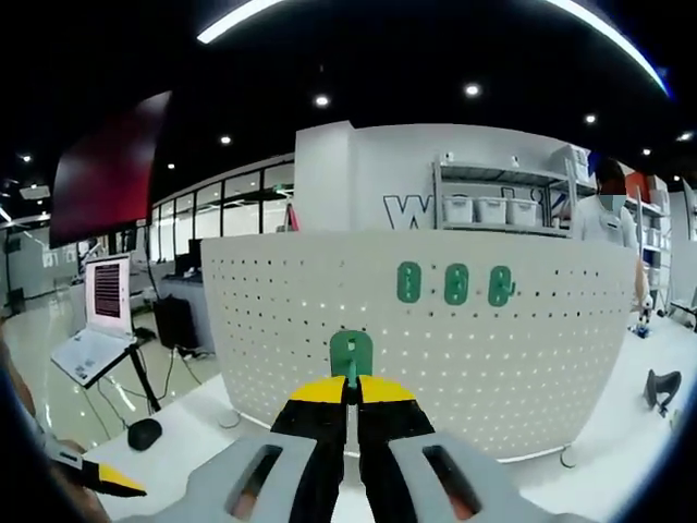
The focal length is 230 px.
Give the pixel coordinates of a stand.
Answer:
[96, 321]

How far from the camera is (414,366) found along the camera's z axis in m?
0.254

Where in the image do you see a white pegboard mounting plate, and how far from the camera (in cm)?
[436,349], 24.4 cm

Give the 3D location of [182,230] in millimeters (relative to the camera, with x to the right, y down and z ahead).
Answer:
(-4139, -955, 4450)

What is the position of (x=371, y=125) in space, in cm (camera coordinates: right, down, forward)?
(25.0, -182.6, 251.3)

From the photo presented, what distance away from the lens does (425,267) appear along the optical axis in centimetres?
23.6

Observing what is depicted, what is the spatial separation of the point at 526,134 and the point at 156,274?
6578mm

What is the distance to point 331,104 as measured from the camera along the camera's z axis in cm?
245.1

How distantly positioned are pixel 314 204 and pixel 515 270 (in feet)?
8.469

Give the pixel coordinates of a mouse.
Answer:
[144, 434]

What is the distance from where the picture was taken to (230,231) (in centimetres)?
394.7

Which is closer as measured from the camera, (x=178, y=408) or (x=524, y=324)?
(x=524, y=324)

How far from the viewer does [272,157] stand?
3455 millimetres

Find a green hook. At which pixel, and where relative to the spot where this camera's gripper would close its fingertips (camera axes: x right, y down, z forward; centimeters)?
[351,354], offset (-1.2, -0.5, 0.3)

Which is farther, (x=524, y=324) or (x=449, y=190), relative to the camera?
(x=449, y=190)

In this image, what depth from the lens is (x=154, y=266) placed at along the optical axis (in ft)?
11.146

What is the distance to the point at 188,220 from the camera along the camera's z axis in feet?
14.280

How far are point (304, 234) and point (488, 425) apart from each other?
371 millimetres

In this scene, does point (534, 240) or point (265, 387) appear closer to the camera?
point (534, 240)

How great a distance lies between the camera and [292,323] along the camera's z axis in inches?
11.75

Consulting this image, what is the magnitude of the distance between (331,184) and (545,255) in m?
2.541
